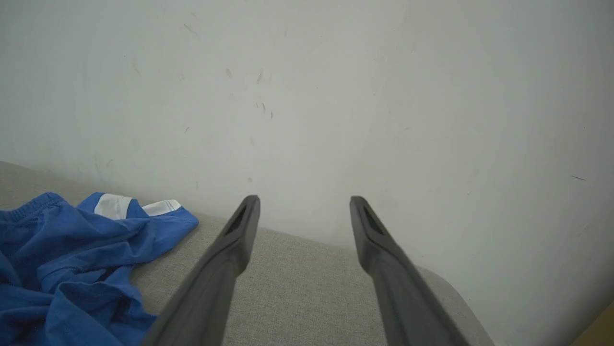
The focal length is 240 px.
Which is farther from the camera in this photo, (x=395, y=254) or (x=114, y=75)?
(x=114, y=75)

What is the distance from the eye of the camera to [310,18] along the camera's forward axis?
0.40 m

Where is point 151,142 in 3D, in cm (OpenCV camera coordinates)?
(-33.2, -6.3, 50.4)

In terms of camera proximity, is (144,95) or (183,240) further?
(144,95)

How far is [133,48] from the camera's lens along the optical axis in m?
0.44

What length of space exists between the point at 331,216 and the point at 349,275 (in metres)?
0.19

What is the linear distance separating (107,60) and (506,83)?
74.7 cm

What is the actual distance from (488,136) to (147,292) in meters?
0.58

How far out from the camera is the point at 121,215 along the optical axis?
0.33m

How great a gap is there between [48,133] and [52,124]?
0.094 ft

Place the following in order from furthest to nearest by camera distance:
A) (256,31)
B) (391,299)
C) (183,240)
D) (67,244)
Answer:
(256,31) > (183,240) > (67,244) > (391,299)

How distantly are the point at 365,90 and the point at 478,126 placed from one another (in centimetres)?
22.1

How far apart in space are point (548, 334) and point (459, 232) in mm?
444

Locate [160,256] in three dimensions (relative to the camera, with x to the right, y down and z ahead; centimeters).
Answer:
(-18.5, 10.8, 29.7)

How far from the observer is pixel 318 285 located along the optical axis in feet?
1.02

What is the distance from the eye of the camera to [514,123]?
41.9 cm

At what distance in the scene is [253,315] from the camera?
0.25 meters

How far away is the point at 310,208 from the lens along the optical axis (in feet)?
1.72

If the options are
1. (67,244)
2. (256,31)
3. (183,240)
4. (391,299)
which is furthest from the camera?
(256,31)

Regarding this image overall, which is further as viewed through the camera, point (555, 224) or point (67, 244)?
point (555, 224)

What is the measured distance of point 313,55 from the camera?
41.4 cm

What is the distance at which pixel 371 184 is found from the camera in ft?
1.61

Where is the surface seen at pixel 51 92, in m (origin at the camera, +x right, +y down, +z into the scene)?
(-0.550, -0.173, 0.483)
